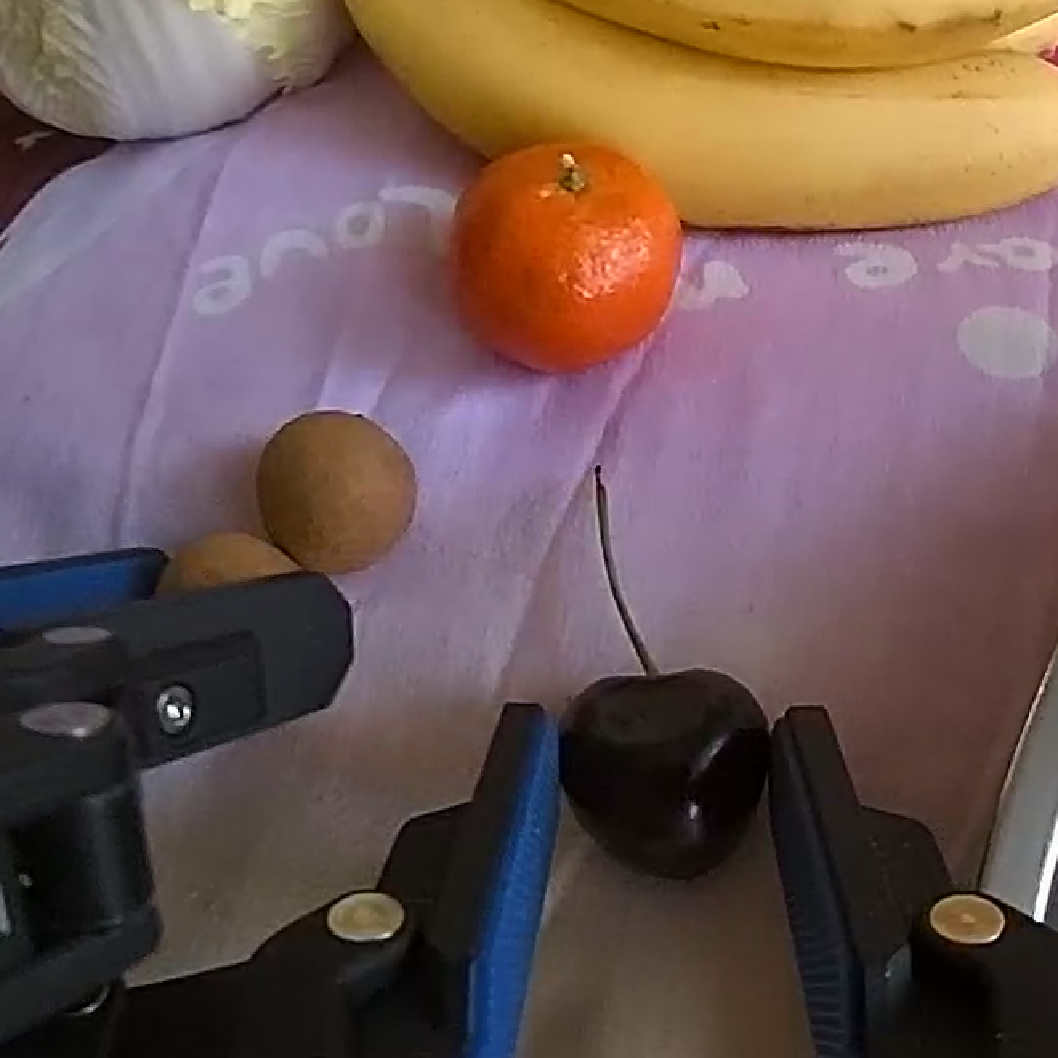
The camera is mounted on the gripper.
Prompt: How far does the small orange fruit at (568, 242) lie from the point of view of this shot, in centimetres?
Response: roughly 15.2cm

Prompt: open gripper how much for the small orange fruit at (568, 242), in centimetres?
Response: roughly 3.8cm

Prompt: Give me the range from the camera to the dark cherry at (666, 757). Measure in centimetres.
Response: roughly 11.8cm

